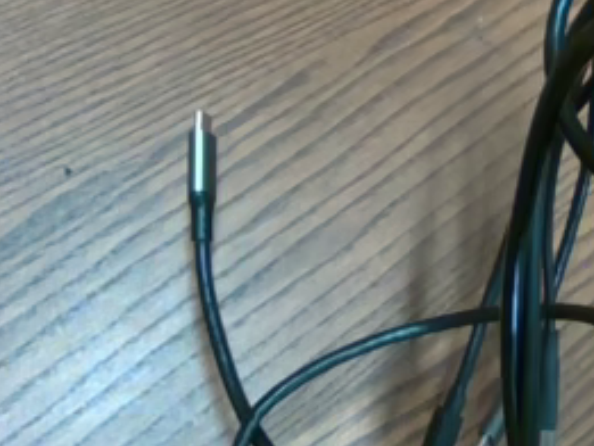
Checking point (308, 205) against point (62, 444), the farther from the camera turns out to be point (308, 205).
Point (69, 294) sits 27 cm from the camera.
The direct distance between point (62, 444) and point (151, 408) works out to 3 cm.
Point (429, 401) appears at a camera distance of 27 cm.
